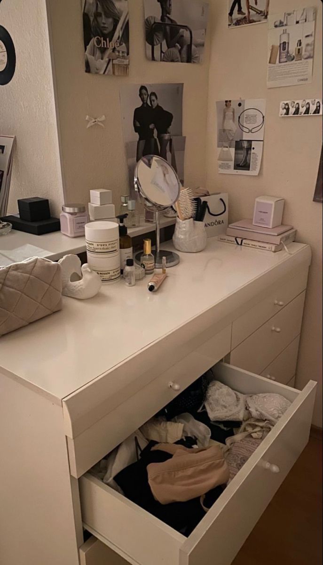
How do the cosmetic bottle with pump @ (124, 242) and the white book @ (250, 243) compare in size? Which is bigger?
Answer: The white book.
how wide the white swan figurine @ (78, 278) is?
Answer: ~0.12 meters.
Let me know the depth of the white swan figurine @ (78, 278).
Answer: ~1.78 meters.
